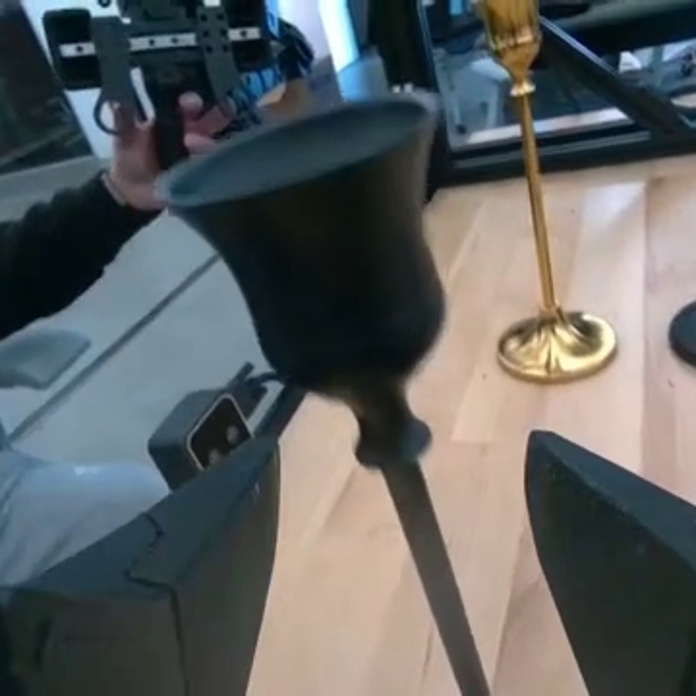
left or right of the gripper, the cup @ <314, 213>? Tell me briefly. The lateral correction needed for the cup @ <314, 213> is to the left.
